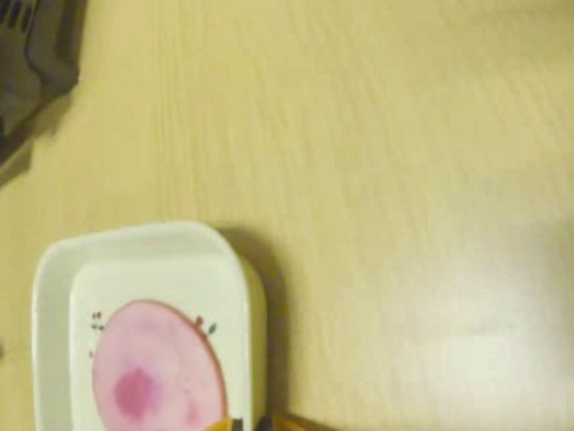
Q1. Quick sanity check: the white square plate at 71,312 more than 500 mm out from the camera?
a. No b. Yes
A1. a

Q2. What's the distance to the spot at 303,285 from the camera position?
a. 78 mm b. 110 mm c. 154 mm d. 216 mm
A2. c

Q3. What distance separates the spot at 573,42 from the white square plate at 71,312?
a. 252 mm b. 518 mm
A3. a

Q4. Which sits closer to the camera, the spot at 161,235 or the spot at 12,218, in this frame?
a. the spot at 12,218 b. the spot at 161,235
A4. b

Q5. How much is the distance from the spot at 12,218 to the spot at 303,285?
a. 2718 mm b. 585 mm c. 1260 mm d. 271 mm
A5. d

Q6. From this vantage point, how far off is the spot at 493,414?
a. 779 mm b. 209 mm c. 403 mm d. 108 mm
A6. d

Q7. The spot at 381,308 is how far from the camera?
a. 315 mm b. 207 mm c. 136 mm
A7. c

